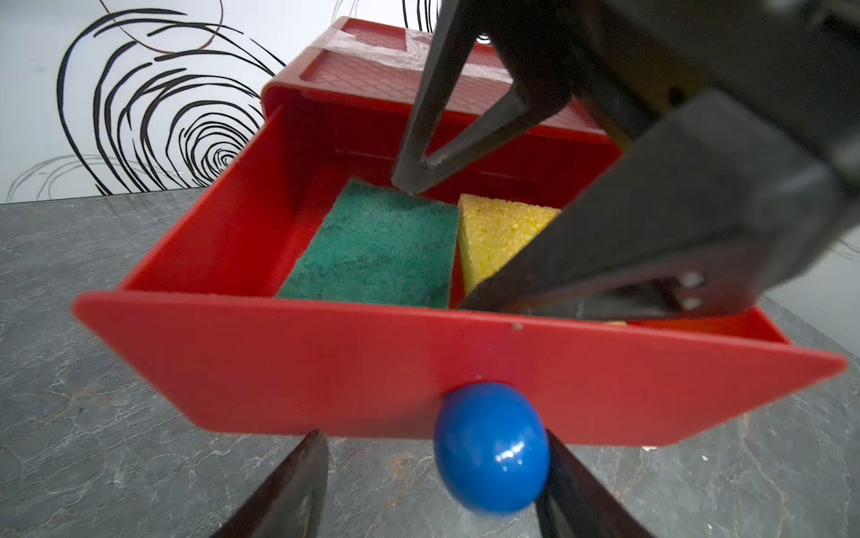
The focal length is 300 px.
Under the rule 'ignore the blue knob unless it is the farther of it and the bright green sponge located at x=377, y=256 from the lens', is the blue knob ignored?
Yes.
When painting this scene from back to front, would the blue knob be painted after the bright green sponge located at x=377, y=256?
Yes.
